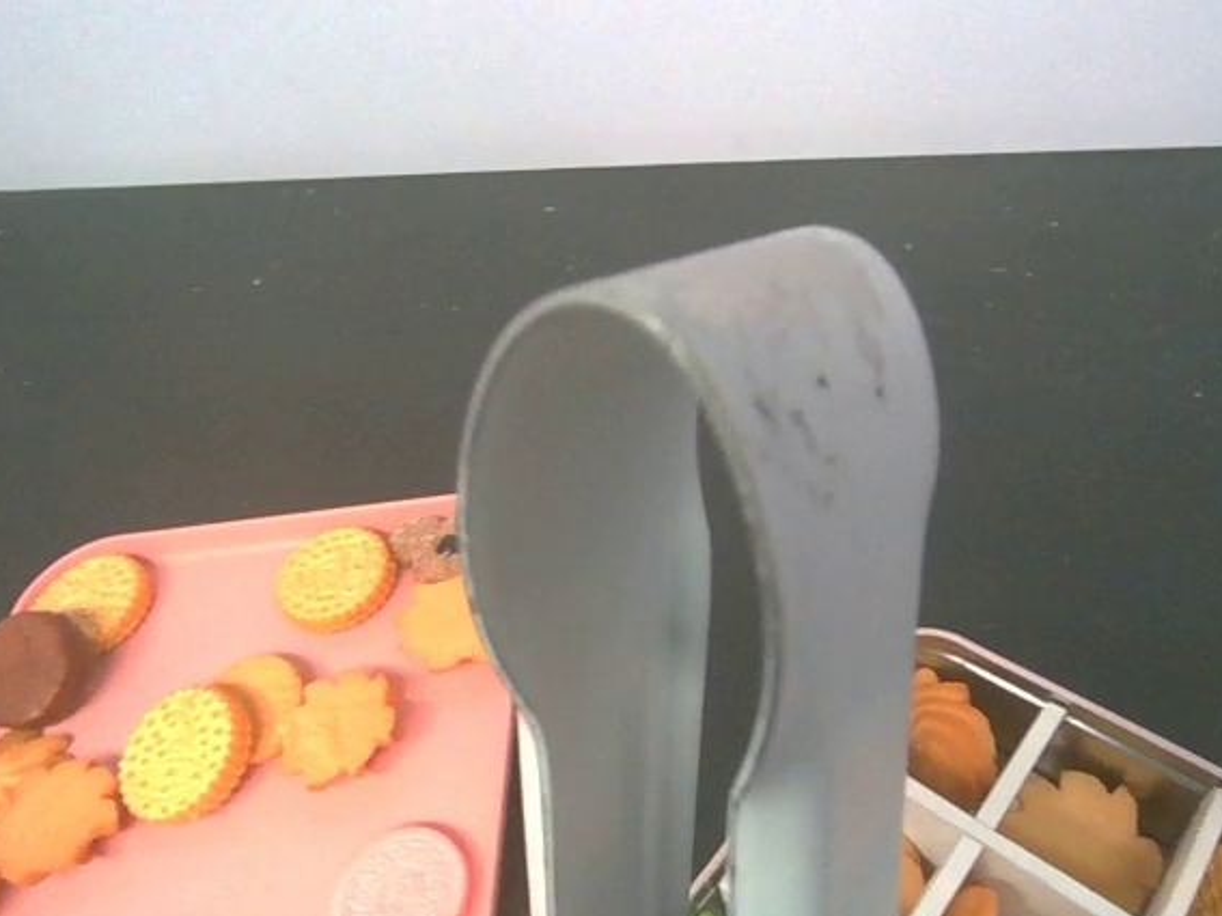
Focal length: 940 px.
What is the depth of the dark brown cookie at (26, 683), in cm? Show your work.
Real size: about 4.2 cm
Endpoints: (15, 727), (45, 612)
Size in pixels = sqrt((45 - 15)^2 + (727 - 612)^2) = 119 px
Distance = focal length * real size / size in pixels = 940 * 4.2 / 119 = 33.2 cm
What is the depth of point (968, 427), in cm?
38.4
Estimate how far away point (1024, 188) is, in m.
0.49
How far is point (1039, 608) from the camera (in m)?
0.33
